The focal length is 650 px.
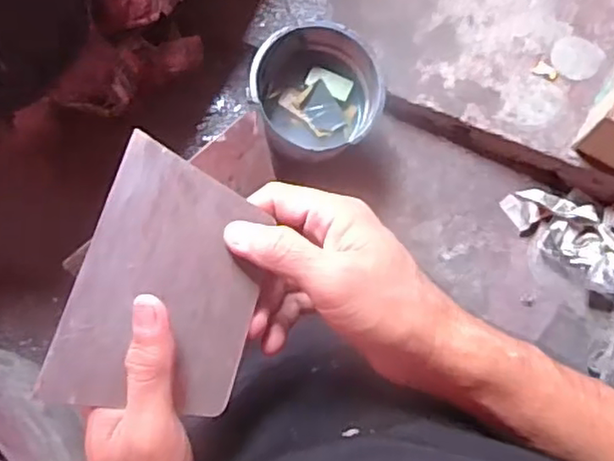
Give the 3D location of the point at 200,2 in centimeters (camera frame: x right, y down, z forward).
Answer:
(-25.9, -54.8, 151.3)

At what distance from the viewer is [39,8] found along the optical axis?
0.989m

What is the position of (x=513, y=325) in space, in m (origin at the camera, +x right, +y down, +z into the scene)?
(0.406, 0.185, 1.335)

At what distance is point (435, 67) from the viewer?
1430 millimetres

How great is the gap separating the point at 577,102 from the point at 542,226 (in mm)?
273

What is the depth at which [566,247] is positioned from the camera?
1417 millimetres

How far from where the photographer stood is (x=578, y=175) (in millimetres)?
1387

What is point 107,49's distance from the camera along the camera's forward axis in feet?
4.874

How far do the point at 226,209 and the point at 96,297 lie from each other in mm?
86

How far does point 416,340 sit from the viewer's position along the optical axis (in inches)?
13.41

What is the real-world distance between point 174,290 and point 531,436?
202 mm

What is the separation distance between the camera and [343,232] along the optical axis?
1.190 feet

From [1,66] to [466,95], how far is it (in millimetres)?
941

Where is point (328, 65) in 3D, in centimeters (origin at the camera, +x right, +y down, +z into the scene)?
(4.2, -34.9, 135.1)

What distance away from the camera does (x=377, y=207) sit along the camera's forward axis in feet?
4.811

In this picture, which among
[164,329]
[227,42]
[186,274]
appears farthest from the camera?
[227,42]

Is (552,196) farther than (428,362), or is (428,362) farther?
(552,196)

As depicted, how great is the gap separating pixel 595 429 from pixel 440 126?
3.786 feet

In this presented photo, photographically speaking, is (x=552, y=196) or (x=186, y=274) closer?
(x=186, y=274)

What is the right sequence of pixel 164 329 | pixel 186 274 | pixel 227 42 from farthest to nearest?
pixel 227 42 > pixel 186 274 > pixel 164 329

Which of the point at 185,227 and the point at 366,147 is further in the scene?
the point at 366,147

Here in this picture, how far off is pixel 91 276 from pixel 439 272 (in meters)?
1.136

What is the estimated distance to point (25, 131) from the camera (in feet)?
4.601
